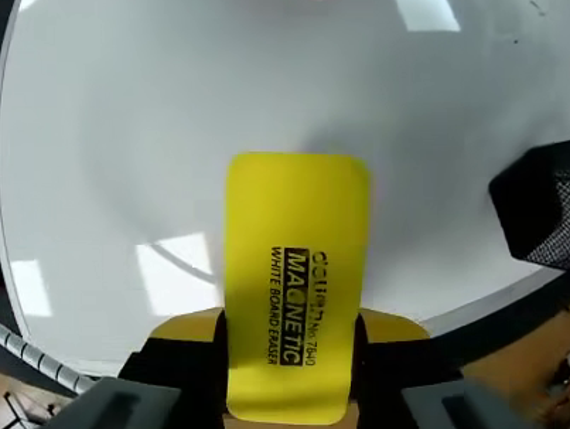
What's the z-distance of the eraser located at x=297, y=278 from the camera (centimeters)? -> 9.5 centimeters
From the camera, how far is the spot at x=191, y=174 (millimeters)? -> 187 millimeters
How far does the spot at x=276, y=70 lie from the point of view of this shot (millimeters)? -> 182 millimeters
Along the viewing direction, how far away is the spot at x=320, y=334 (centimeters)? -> 9.5 centimeters
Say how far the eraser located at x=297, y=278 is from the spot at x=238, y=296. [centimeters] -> 2.1 centimeters
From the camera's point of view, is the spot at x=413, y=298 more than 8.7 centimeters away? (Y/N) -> Y
